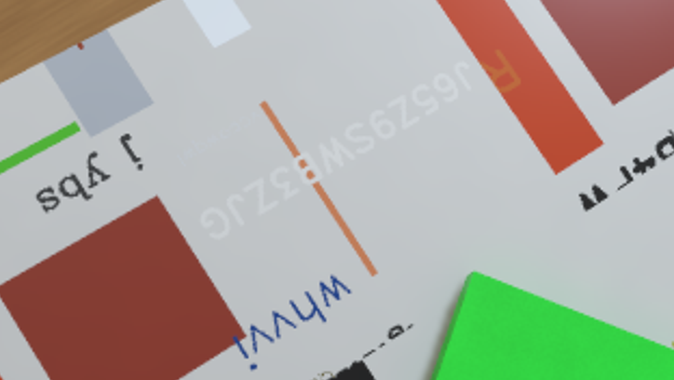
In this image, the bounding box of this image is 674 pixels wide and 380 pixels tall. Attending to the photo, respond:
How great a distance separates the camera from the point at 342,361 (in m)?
0.235

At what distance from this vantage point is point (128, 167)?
9.51 inches

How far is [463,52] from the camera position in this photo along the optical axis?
25.8 centimetres

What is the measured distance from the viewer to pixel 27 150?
240 millimetres

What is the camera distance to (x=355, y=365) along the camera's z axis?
235 millimetres

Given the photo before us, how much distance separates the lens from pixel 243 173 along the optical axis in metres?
0.244

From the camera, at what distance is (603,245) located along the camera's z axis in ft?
0.817
